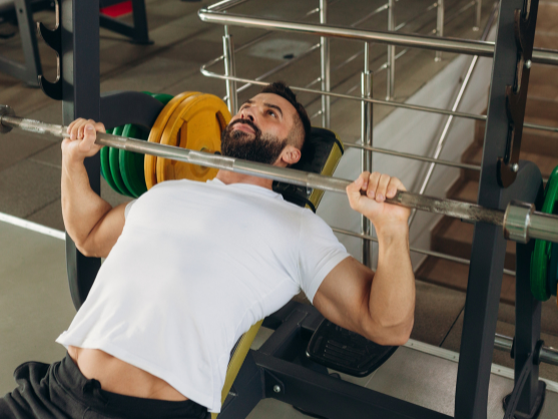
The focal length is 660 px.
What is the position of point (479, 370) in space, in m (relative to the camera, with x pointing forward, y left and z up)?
(1.29, -0.39, -0.31)

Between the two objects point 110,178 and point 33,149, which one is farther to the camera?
point 33,149

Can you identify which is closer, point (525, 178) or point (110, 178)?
point (525, 178)

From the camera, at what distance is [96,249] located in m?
1.70

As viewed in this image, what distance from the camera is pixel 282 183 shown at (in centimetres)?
174

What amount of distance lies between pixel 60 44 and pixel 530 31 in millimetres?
1104

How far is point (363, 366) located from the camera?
171 centimetres

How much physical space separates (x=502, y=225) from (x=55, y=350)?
57.3 inches

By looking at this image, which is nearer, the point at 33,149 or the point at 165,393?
the point at 165,393

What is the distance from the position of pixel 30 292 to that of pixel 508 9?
1842mm

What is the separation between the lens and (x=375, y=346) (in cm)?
177

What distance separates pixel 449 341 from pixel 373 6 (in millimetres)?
3678

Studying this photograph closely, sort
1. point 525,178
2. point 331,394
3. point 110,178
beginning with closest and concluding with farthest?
point 525,178 → point 331,394 → point 110,178

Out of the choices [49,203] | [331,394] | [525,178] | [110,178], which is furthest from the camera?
[49,203]

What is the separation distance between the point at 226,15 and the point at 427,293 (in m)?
1.26

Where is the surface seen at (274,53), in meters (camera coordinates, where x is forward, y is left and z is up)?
(4.46, 0.03, 1.06)

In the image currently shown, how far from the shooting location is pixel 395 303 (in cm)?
131

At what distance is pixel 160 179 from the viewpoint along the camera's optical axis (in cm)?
191

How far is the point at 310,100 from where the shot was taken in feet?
12.2

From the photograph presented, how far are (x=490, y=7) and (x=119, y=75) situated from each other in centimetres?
292

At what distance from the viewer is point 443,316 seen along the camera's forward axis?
7.59 ft

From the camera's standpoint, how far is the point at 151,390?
1.34 meters

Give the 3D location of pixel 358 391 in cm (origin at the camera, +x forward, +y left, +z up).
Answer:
(159, -19, -44)
